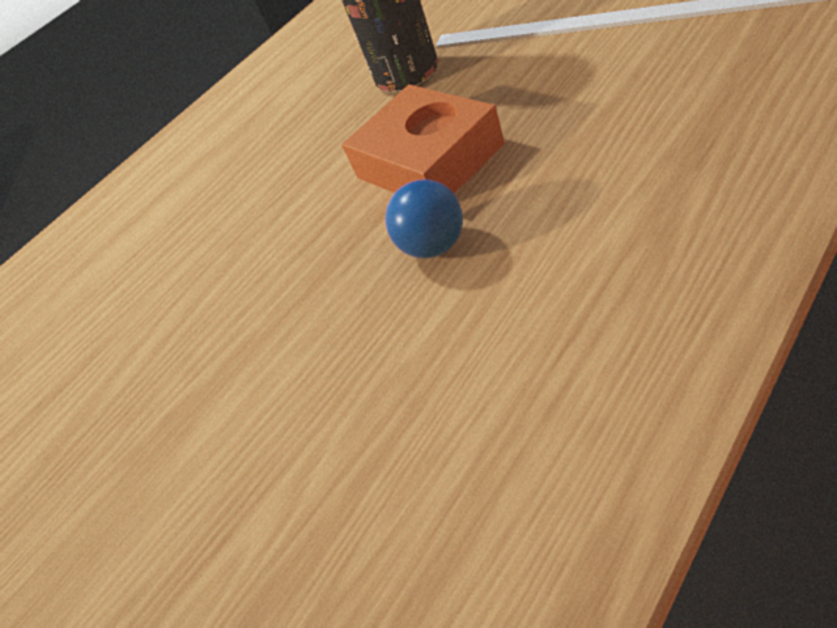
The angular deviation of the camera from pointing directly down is 42 degrees.
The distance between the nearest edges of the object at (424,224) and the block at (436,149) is 1 cm.
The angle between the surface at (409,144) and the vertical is 90 degrees.
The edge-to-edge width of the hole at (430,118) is 3 cm.
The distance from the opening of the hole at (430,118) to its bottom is 1 cm.
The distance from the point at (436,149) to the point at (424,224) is 7 cm.
